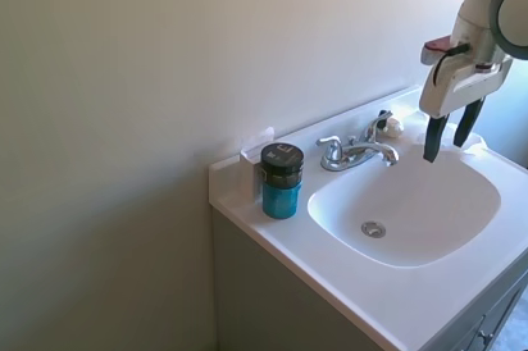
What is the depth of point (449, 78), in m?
0.688
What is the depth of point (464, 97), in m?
0.753
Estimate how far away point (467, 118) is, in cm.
84.2
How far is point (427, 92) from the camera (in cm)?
71.2
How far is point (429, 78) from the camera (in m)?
0.703
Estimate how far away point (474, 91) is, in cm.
76.7
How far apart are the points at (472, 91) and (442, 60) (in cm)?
10.1
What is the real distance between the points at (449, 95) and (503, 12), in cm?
15.4
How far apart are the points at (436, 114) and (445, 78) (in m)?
0.052
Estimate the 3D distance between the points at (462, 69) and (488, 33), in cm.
5.6
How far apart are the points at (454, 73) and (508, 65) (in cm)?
16.3
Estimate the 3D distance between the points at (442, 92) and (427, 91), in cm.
2.4
